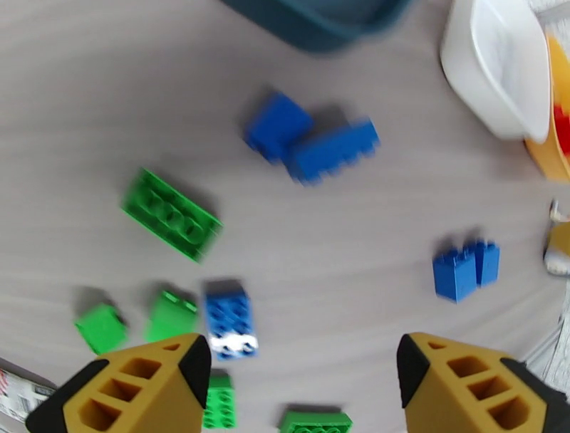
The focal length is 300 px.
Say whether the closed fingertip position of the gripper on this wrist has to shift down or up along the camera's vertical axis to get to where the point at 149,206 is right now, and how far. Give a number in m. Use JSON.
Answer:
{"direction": "up", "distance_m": 0.051}

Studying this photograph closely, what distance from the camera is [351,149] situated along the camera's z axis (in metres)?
0.20

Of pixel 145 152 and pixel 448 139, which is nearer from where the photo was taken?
pixel 145 152

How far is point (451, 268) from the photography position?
239 millimetres

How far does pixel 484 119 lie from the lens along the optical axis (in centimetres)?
26.2

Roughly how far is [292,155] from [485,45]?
0.34 metres

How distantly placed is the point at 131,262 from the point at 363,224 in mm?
181

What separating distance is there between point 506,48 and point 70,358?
65.1 centimetres

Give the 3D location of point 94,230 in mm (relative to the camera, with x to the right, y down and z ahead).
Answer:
(-143, 14, 177)

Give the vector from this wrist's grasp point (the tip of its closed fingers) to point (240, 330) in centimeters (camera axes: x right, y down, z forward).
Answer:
(-3.9, 3.5, 10.4)

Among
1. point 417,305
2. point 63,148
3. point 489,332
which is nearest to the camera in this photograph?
point 63,148

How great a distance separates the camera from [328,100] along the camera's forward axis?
226 mm

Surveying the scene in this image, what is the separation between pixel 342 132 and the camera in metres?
0.20

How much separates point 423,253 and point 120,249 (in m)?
0.26

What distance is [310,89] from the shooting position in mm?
222

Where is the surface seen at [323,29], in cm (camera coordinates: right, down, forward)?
(1.8, -11.2, 15.8)

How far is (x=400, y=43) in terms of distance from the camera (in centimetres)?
24.8

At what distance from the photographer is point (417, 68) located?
0.834ft

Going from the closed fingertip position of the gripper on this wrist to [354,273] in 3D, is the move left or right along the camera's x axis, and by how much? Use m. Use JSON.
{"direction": "right", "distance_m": 0.048}

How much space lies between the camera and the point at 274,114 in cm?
19.8

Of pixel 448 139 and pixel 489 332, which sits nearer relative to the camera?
pixel 448 139

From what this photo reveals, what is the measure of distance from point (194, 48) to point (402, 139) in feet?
0.62

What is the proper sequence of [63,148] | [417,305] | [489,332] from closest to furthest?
1. [63,148]
2. [417,305]
3. [489,332]

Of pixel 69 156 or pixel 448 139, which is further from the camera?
pixel 448 139

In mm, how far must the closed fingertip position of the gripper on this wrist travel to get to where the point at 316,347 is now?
158

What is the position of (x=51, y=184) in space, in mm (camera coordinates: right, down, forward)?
(-181, -20, 164)

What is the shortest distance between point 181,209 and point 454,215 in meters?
0.25
